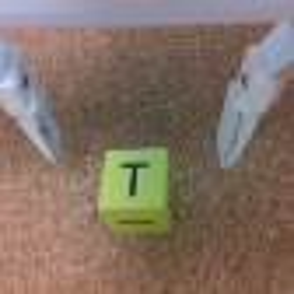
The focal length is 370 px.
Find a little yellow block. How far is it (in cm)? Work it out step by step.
Pixel: (138, 190)
Edges: (99, 190), (169, 190)
Apparent size = 169 - 99 = 70 px
Real size ≈ 3.5 cm
Distance = focal length * real size / apparent size = 370 * 3.5 / 70 = 18.5 cm
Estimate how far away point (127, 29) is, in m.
0.31
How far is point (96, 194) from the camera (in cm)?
22.6
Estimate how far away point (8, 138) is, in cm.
26.1
